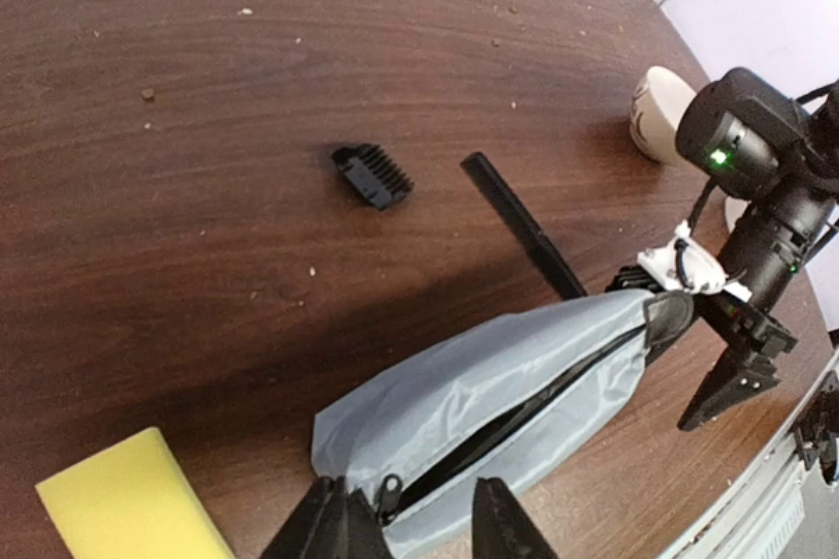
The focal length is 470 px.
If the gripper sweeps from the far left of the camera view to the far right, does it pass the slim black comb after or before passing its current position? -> after
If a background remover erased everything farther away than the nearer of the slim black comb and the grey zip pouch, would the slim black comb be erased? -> yes
